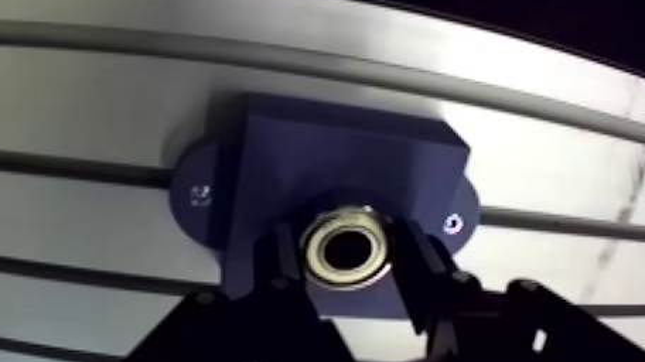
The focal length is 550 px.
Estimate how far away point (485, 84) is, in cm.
18.4
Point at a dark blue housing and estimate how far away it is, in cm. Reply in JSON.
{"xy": [348, 159], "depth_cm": 17.0}
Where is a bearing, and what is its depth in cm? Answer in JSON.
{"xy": [351, 246], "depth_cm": 17.8}
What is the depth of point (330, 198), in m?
0.17
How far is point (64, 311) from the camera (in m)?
0.23
